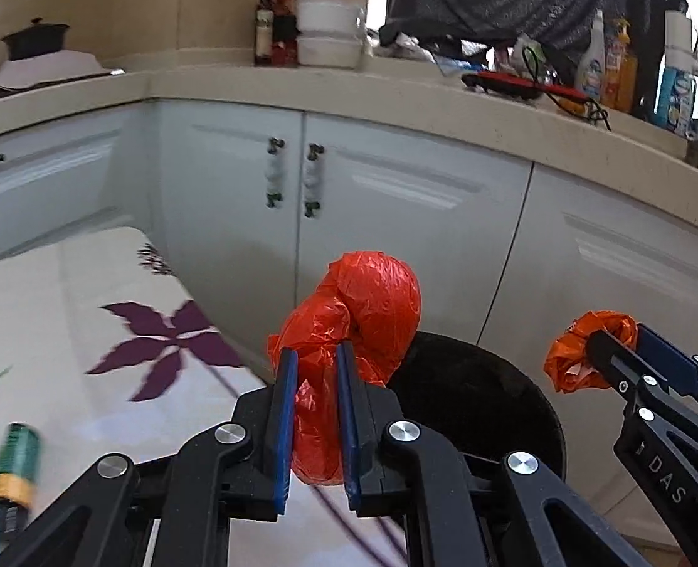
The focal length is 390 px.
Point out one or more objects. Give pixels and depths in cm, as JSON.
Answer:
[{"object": "crumpled red plastic bag", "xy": [361, 319], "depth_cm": 13.4}, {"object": "bin", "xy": [486, 401], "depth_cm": 39.2}, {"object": "orange bag", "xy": [577, 354], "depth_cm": 17.0}, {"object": "table", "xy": [60, 319], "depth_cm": 25.6}]

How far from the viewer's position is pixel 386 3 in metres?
0.932

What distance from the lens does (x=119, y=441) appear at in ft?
0.598

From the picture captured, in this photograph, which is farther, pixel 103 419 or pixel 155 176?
pixel 155 176

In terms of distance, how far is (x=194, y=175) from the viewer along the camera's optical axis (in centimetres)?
71.7

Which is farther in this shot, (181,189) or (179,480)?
(181,189)

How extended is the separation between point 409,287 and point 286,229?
540 mm

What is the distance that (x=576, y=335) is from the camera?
6.95 inches

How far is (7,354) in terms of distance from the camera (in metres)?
0.210

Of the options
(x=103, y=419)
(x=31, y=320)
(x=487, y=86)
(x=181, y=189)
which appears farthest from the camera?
(x=181, y=189)

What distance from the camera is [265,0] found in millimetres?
780

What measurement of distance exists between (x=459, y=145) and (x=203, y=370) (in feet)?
1.291

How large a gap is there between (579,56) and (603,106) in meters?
0.157

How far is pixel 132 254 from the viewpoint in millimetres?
355

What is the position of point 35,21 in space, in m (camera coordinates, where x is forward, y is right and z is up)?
(0.520, -0.741, 0.627)

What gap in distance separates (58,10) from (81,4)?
0.276 feet

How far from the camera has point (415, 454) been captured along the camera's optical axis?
0.073 meters

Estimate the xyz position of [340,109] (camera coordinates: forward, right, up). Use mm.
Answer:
(490, -8, 238)
